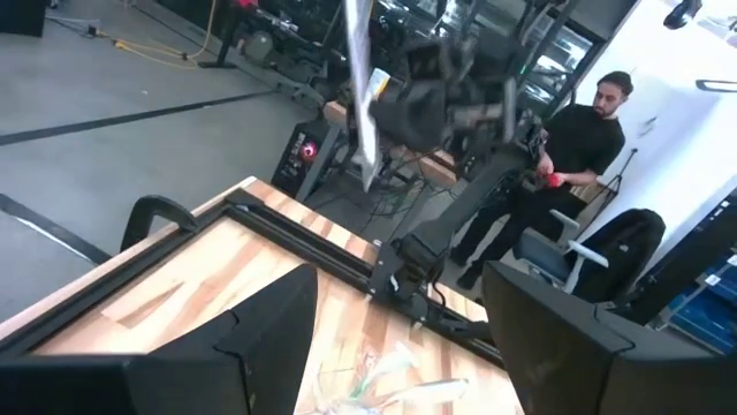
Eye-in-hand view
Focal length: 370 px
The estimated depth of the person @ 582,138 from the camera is 2.254 metres.
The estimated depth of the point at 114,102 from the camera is 2.479 metres.
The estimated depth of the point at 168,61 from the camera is 3.548 metres.
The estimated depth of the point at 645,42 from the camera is 3.911 metres.
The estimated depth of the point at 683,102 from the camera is 3.881 metres.
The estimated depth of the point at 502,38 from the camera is 0.382 metres.
